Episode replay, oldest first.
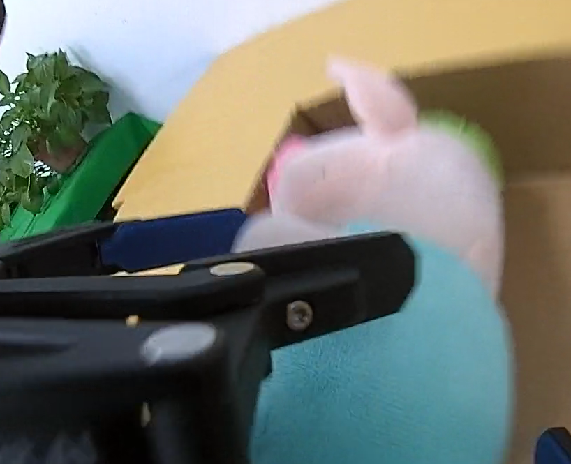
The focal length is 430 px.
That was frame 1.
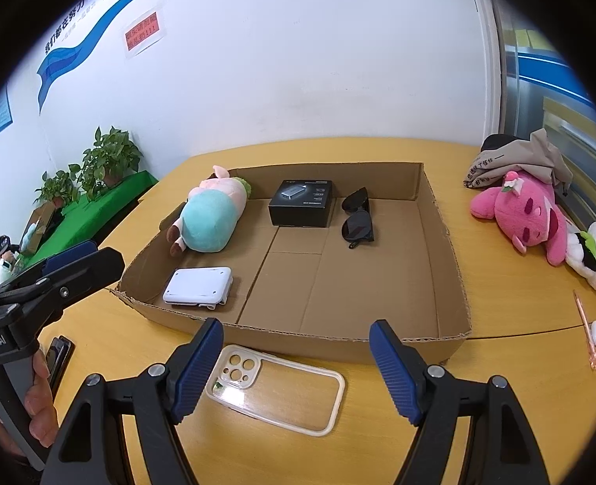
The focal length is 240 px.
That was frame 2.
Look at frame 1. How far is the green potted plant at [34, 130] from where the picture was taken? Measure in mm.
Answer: 895 mm
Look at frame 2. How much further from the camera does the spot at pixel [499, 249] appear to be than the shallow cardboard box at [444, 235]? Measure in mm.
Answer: 53 mm
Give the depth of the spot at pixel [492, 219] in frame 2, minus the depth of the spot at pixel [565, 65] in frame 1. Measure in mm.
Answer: 170 mm
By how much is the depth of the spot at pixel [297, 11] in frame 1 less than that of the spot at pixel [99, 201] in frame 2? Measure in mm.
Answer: 197 mm
